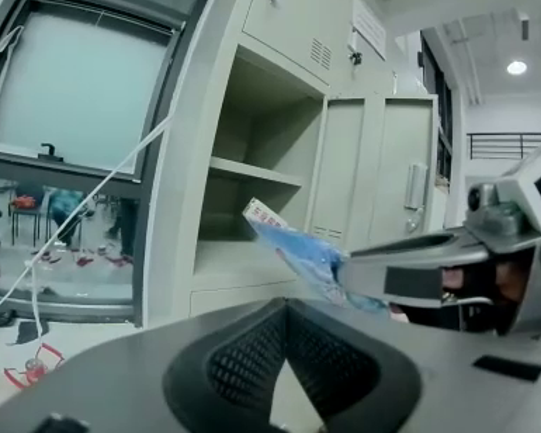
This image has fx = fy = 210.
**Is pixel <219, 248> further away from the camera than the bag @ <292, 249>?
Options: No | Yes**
Yes

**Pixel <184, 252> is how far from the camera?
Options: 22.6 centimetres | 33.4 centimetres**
33.4 centimetres

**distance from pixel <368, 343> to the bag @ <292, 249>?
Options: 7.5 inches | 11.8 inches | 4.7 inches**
4.7 inches

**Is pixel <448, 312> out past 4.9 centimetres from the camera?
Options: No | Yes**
Yes

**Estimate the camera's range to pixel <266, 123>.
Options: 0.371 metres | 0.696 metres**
0.696 metres

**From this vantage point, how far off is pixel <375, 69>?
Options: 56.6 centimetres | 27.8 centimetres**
56.6 centimetres

